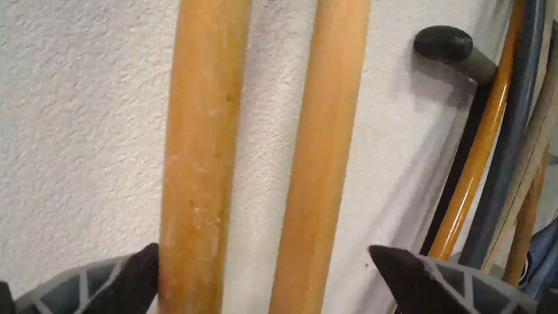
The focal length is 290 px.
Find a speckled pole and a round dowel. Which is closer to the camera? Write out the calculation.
Speckled pole: at (198, 167), depth: about 8.4 cm
Round dowel: at (311, 167), depth: about 15.1 cm
Depths: 8.4 < 15.1
Answer: speckled pole
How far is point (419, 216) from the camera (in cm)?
49.3
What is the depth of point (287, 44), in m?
0.211
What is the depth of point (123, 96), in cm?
16.0
